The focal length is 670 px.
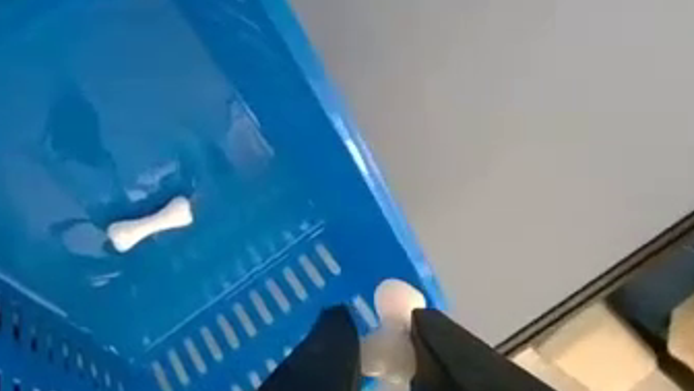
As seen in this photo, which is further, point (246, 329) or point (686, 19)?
point (686, 19)

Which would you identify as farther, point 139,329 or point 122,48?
point 139,329

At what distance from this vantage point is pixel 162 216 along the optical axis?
0.203 m

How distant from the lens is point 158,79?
0.175 metres

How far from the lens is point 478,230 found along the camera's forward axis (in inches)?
11.37

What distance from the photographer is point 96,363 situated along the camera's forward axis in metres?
0.223

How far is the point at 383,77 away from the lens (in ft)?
0.697

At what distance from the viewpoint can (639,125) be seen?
0.291 metres

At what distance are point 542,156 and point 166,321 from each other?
160 millimetres

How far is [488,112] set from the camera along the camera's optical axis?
24.4 centimetres

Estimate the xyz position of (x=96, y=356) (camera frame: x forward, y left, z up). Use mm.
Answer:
(224, 88, -56)

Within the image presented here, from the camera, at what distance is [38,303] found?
0.205 m

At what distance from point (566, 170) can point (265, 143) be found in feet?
0.470

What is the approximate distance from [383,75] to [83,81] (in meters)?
0.091

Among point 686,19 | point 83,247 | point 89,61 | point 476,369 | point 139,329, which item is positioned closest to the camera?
point 476,369

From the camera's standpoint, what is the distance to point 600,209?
32.2 cm

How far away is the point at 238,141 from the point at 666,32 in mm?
168

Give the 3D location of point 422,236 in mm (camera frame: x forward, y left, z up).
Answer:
(275, -30, -17)

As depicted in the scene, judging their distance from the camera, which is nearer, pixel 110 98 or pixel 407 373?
pixel 407 373

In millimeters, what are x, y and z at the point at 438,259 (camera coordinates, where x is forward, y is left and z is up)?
(290, -39, -28)

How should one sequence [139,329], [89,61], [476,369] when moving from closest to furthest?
[476,369], [89,61], [139,329]

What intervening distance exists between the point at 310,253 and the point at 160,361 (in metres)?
0.070

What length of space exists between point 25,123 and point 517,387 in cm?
14.2
